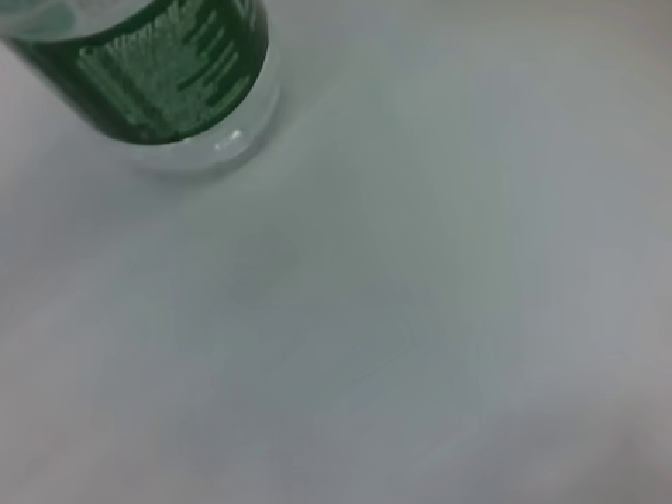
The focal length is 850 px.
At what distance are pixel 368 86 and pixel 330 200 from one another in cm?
3.7

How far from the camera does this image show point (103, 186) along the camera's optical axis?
0.257 m

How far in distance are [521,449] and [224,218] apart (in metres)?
0.104

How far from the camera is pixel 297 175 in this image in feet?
0.813

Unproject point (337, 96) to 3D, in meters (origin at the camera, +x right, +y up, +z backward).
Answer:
(0.000, 0.046, -0.253)

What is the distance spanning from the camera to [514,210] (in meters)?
0.234

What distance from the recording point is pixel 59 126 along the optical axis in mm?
265

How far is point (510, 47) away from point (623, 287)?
0.256 feet

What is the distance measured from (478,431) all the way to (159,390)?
0.086 metres

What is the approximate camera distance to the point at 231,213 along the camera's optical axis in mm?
248

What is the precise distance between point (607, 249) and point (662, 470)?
0.188 feet

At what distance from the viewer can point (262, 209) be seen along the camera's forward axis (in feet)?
0.809

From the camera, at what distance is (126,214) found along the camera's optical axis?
0.253 meters

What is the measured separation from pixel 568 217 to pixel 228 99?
96 millimetres

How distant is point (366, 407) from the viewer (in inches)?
8.87

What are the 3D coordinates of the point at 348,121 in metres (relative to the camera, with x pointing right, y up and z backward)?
(0.004, 0.038, -0.250)

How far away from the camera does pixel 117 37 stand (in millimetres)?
181

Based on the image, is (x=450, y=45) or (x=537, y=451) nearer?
(x=537, y=451)

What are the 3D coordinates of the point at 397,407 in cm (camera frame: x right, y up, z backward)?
(1.6, -4.1, -22.4)
